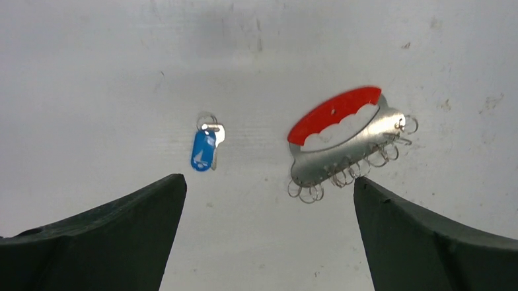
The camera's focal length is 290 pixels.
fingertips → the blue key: 17.0 centimeters
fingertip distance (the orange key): not visible
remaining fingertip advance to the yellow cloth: yellow cloth not visible
